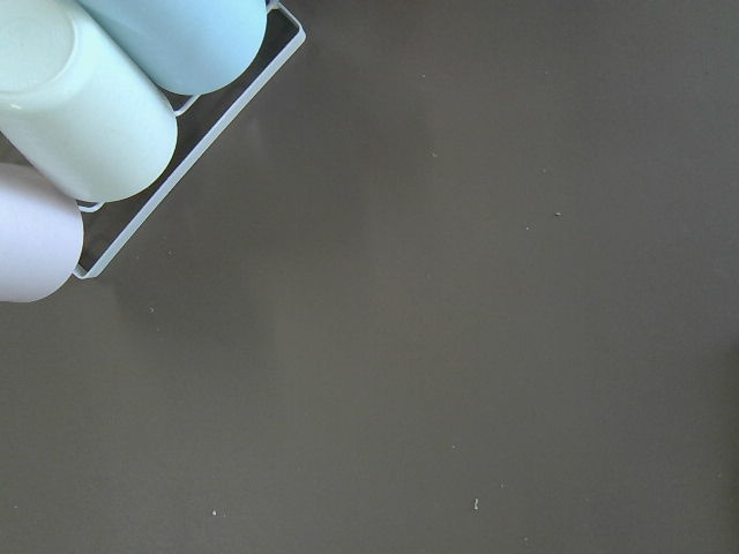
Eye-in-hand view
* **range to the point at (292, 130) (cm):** 36.4
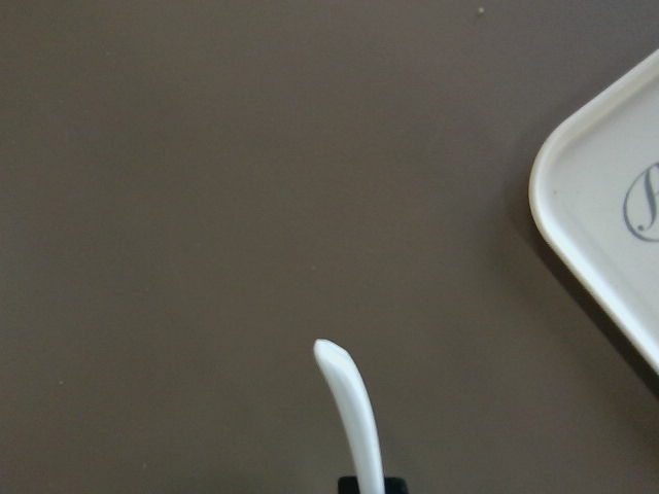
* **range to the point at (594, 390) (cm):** 20.8
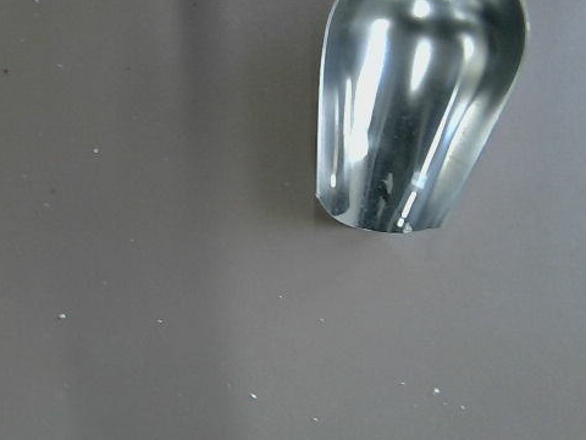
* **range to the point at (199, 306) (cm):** 32.0
